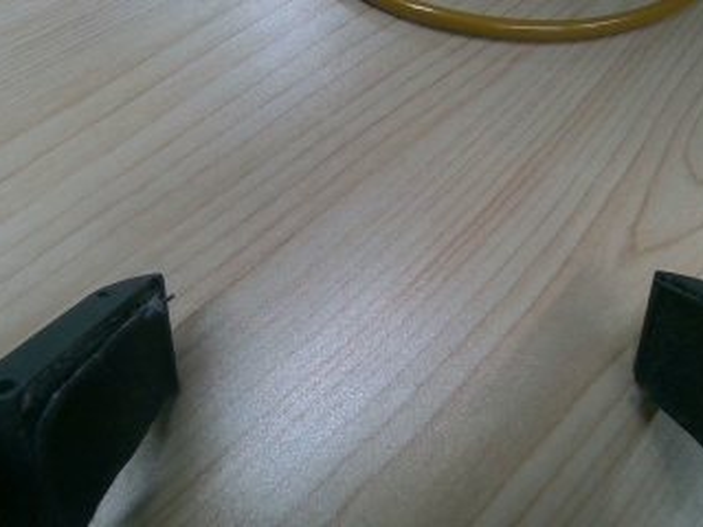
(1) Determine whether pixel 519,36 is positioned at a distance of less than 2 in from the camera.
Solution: nope
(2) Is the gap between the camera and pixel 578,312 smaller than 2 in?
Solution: nope
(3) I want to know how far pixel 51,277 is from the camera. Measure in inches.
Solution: 4.2 in
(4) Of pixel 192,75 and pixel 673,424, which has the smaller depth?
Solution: pixel 673,424
